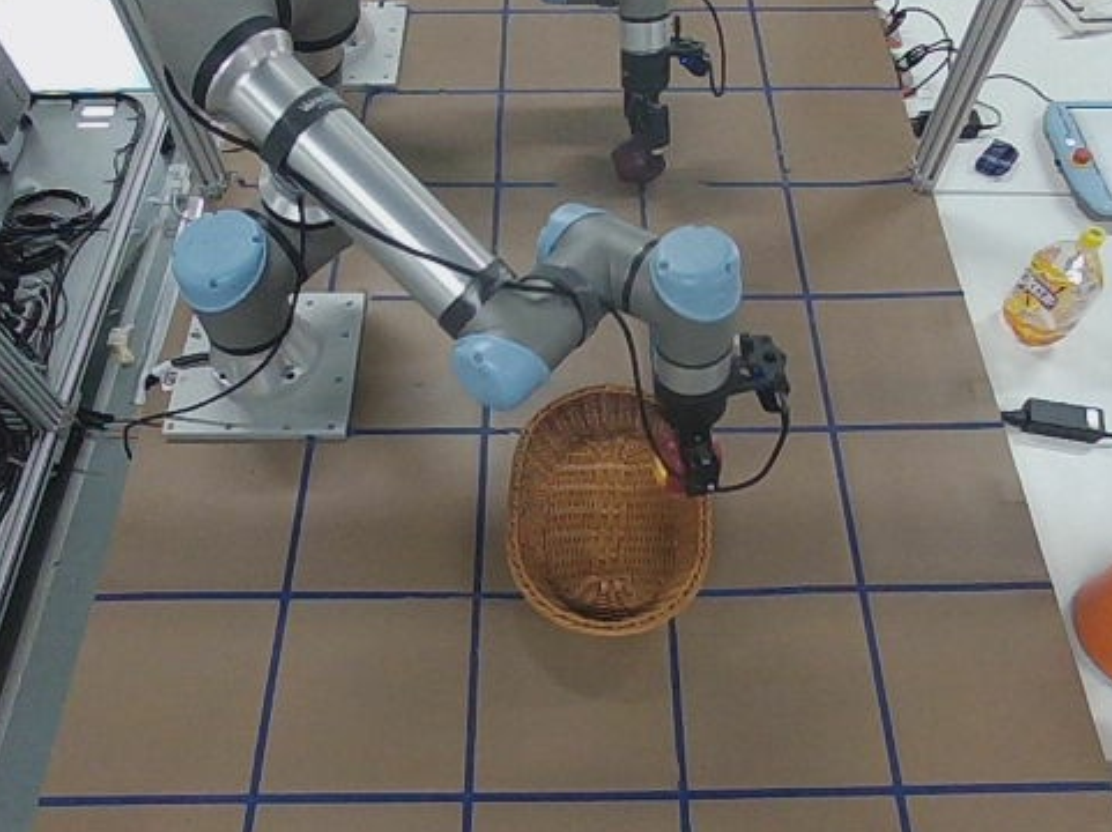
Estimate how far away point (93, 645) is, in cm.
102.9
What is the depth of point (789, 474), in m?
1.147
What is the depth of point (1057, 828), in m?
0.922
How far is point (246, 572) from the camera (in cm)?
107.9
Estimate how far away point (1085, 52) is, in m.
1.706
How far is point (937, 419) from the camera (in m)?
1.182
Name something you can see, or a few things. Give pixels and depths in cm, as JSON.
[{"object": "aluminium frame post", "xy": [965, 100], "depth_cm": 126.2}, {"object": "dark blue checkered pouch", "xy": [997, 158], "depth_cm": 152.2}, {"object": "orange drink bottle", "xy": [1059, 283], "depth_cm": 124.6}, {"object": "black power adapter", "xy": [1078, 421], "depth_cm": 124.8}]
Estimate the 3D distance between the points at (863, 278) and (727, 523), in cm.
48.7
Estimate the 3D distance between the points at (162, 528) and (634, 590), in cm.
62.0
